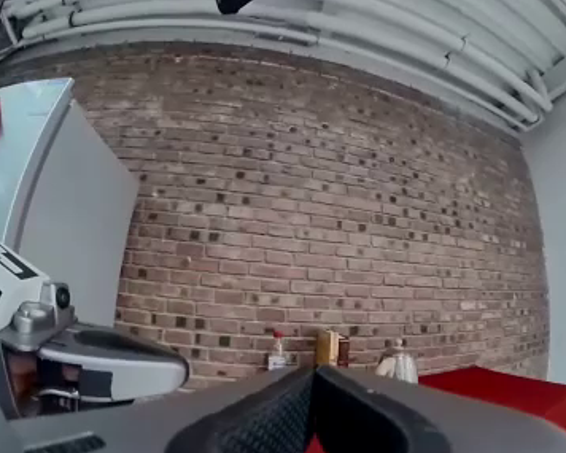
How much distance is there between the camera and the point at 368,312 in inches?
38.13

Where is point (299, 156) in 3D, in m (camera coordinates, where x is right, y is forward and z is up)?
(0.076, 1.144, 0.337)

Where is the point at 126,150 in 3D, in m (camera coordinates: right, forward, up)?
(-0.750, 1.057, 0.371)

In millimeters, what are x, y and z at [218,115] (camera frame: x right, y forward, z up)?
(-327, 1161, 555)

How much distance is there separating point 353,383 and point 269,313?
2.940 feet

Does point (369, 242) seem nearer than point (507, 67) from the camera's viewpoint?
Yes

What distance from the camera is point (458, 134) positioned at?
1.376m

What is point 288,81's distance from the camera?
1281 millimetres

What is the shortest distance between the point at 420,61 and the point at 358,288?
1.517 m

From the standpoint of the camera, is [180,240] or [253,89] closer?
[180,240]

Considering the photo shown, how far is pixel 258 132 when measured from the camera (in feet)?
3.791

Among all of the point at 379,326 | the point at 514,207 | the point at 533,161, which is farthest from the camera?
the point at 533,161

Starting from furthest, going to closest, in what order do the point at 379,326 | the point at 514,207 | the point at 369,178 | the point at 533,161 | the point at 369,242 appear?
the point at 533,161, the point at 514,207, the point at 369,178, the point at 369,242, the point at 379,326

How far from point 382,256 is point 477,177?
0.983 m

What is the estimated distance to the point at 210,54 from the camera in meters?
1.286

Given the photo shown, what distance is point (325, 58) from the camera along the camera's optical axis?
138.0 cm

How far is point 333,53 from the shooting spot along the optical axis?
1.381 m

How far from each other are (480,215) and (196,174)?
161.7 cm

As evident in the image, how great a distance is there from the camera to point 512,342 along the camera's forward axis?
99.2 cm

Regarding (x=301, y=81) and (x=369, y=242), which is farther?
(x=301, y=81)

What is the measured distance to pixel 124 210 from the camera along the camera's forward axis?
854mm

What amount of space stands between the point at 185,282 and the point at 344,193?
0.802m

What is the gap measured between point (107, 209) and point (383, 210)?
1151mm
